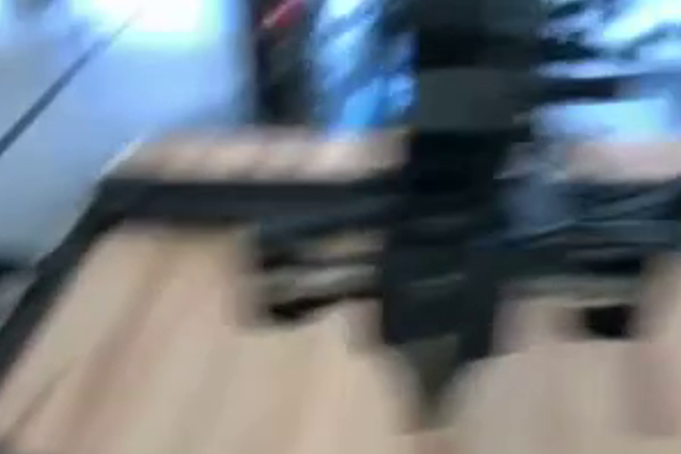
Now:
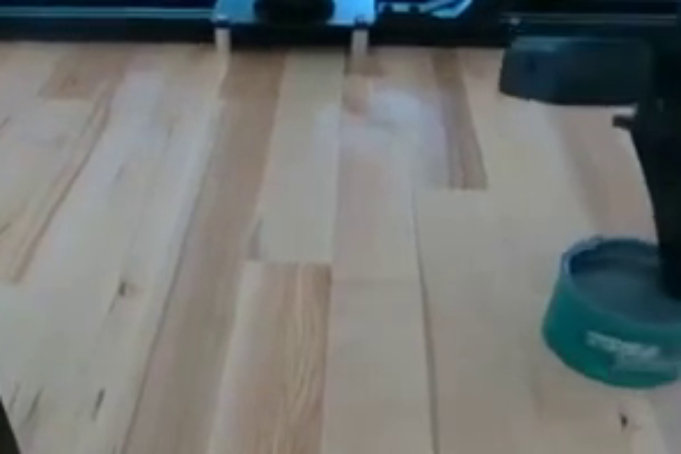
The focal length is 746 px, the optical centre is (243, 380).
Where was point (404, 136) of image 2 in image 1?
[611, 359]
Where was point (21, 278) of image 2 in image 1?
out of view
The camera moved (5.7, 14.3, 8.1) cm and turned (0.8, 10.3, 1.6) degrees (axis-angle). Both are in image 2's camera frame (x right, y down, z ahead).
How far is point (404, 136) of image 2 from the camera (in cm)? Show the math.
Match in image 1: (611, 359)
Lens distortion: small
Corrected for the turn = (611, 359) rotated by (-0.8, -10.3, -1.6) degrees = (456, 363)
Parallax in y = 363 - 136 = 227 px
Pixels from centre = 363 - 380 = -17 px
Depth = (focal length * move down - pixels from centre * move ahead) / parallax = (746 * 14.3 - (-17) * 8.1) / 227 = (10667.8 - (-137.7)) / 227 = 10805.5 / 227 = 47.6 cm
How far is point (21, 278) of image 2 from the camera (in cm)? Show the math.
Match in image 1: out of view, so can't triangulate
Estimated depth ~ 37.6 cm
